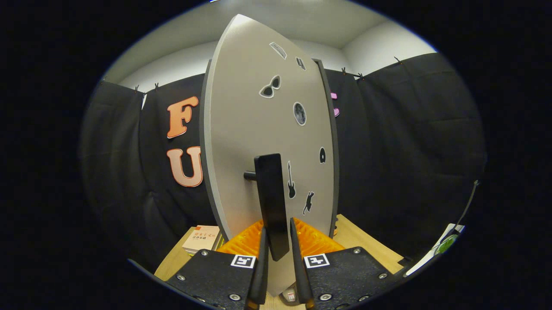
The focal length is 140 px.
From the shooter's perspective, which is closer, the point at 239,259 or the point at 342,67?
the point at 239,259

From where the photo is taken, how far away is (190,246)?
1.415 feet

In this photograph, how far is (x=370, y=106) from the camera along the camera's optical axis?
2.900ft

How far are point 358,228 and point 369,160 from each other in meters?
0.58

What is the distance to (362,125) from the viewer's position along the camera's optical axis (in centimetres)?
89.9

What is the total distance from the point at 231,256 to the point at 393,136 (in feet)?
3.70

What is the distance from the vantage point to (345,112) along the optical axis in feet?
2.89

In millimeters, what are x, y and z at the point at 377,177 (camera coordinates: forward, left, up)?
(904, -768, -152)

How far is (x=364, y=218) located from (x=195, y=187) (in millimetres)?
1299

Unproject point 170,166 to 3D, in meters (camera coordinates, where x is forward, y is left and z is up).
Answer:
(0.726, 0.709, -0.046)

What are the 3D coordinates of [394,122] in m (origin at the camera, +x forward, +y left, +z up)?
(0.724, -0.825, 0.314)

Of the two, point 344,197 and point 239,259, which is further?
point 344,197

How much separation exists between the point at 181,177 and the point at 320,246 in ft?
3.06

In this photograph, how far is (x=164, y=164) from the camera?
0.71 metres

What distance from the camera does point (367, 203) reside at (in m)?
0.92

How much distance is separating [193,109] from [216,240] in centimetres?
87.2

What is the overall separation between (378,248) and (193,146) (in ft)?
3.86

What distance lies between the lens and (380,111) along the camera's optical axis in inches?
32.26

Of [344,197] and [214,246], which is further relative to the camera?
[344,197]

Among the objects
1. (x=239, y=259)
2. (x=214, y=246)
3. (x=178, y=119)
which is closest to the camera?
(x=239, y=259)

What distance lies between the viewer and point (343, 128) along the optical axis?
88.1cm

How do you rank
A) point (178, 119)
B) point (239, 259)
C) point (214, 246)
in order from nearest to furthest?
point (239, 259) < point (214, 246) < point (178, 119)

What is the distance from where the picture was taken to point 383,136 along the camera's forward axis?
841 millimetres
